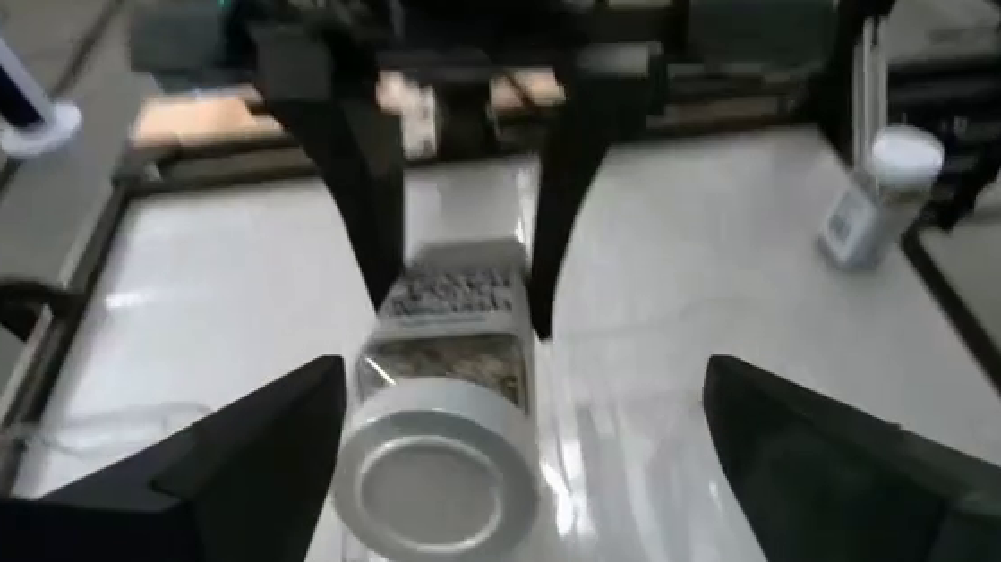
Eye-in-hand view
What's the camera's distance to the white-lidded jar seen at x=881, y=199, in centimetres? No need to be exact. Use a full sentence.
In camera coordinates, the white-lidded jar seen at x=881, y=199 has a depth of 42 centimetres.
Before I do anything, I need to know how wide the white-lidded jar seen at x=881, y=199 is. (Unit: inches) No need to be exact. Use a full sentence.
The white-lidded jar seen at x=881, y=199 is roughly 2 inches across.
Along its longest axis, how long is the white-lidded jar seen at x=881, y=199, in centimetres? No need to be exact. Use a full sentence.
The longest measurement of the white-lidded jar seen at x=881, y=199 is around 12 centimetres.
